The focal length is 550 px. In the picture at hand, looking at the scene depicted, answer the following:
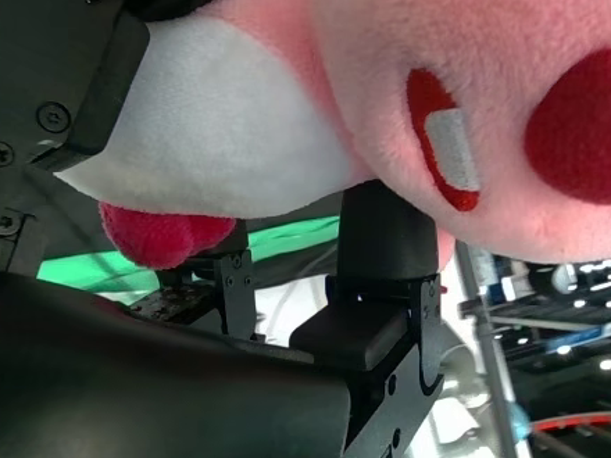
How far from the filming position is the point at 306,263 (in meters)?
1.108

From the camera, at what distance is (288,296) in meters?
1.175

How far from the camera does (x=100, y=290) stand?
32.62 inches

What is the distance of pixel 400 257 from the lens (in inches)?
5.09

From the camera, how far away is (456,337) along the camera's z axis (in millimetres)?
1251

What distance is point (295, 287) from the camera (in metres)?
1.178
